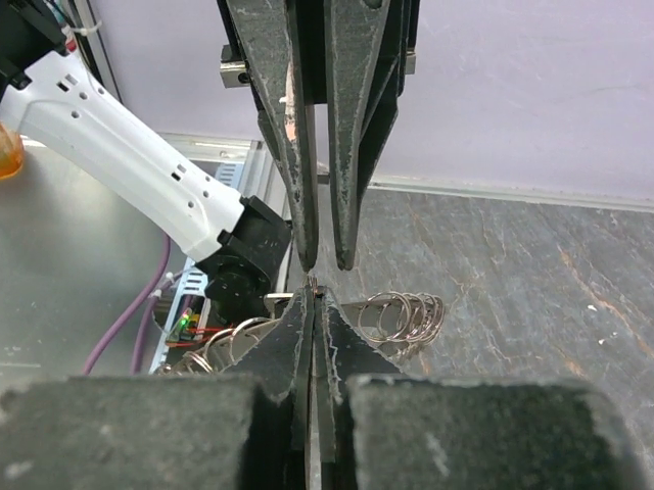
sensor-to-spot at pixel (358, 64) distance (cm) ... 12.6
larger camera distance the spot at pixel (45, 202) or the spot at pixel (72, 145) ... spot at pixel (45, 202)
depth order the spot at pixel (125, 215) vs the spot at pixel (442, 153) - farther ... spot at pixel (442, 153)
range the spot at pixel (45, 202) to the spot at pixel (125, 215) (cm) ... 11.7
